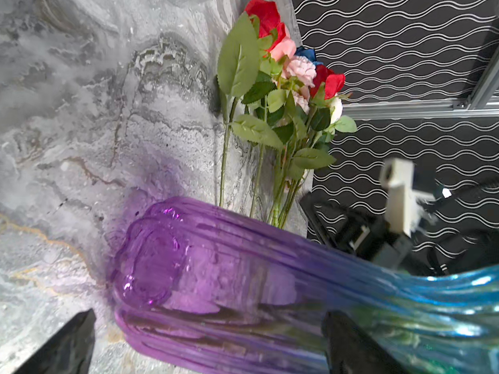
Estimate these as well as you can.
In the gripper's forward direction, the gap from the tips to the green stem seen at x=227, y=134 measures 238 millimeters.
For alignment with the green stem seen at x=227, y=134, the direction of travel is right.
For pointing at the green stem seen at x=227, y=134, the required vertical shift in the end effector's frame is down.
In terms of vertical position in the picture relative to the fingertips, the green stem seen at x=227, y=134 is further up.
